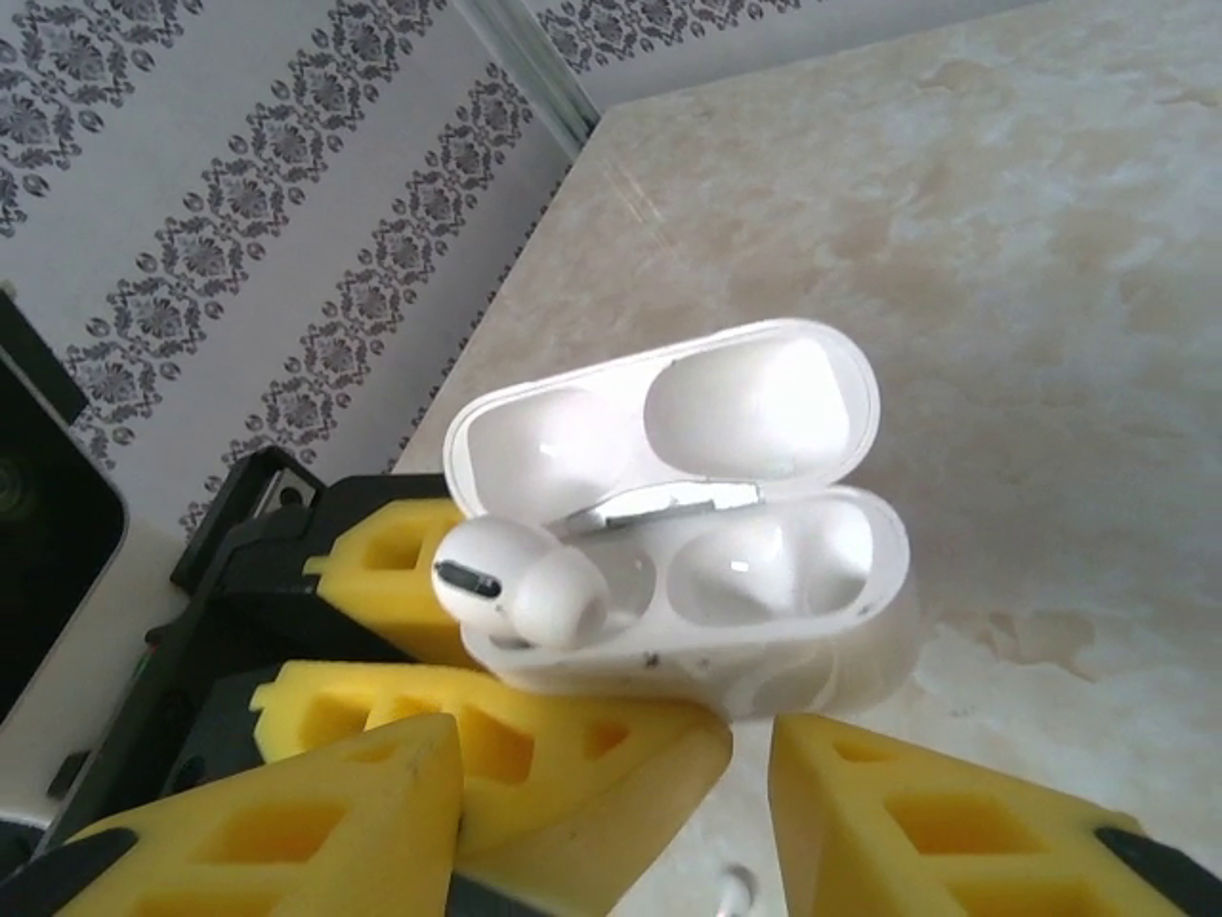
Q: If a person has spotted the earbud seen at (506, 581), is looking rightward in the picture the right advice for finding the lid?
A: Yes.
Q: If a wiper moved rightward across the whole photo, which would it pass later, the lid or the earbud seen at (506, 581)?
A: The lid.
Q: If the photo were rotated 90 degrees clockwise, which would be further right: the lid or the earbud seen at (506, 581)?
A: The lid.
Q: If you convert top-origin pixel y to y-up coordinates using y' = height - y, which has the larger y', the lid or the earbud seen at (506, 581)?
A: The lid.
